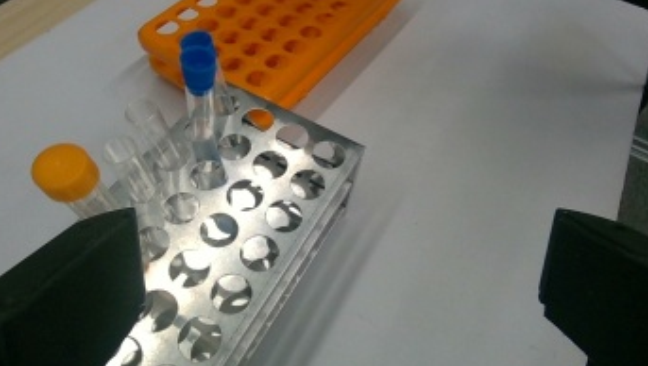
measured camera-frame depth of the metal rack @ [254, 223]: 202 mm.
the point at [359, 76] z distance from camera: 375 mm.
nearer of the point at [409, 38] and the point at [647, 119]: The point at [409, 38].
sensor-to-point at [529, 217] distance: 313 mm.
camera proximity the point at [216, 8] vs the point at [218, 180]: The point at [218, 180].
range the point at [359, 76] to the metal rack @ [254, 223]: 219 mm.
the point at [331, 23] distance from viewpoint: 344 mm.
